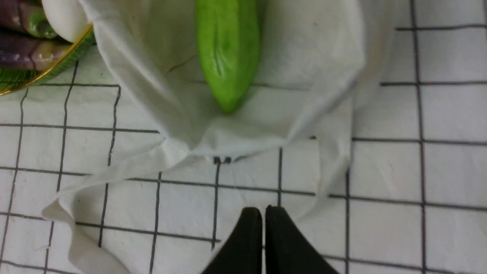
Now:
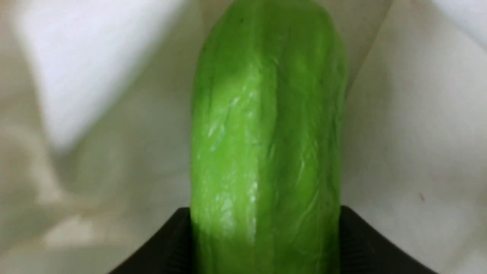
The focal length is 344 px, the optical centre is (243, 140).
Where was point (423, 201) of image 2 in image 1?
[310, 34]
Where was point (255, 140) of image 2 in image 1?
out of view
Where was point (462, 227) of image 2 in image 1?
[330, 40]
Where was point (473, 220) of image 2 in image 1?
[335, 35]
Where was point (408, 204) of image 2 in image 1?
[303, 38]
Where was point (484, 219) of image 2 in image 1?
[340, 33]
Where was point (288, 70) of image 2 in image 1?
out of view
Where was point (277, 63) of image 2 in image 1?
out of view
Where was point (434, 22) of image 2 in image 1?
out of view
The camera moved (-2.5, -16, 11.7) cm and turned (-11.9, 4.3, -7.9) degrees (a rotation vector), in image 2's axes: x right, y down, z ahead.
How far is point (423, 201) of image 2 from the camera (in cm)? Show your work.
Match in image 1: (310, 34)
Lens distortion: small
Without the rotation = (310, 34) rotated by (11.9, -4.3, 7.9) degrees = (308, -39)
Shift in y = -39 - 201 = -240 px
Pixels from centre = -39 - 140 = -179 px
Depth = (focal length * move down - pixels from centre * move ahead) / shift = (344 * (-16) - (-179) * 11.7) / (-240) = (-5504 - (-2094.3)) / (-240) = -3409.7 / (-240) = 14.2 cm
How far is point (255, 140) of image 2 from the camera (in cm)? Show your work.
Match in image 1: out of view, so can't triangulate
Estimated depth ≈ 8.0 cm
